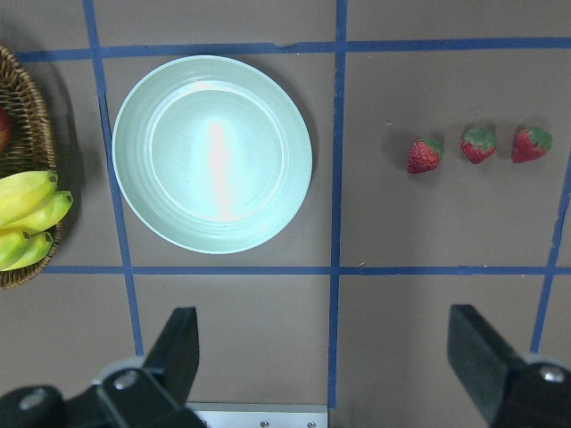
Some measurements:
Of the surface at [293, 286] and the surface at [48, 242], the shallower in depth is the surface at [48, 242].
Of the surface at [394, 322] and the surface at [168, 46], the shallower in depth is the surface at [168, 46].
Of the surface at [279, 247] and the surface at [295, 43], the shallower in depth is the surface at [295, 43].
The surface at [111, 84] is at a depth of 16 in.
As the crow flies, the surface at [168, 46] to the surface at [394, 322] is 15 in.
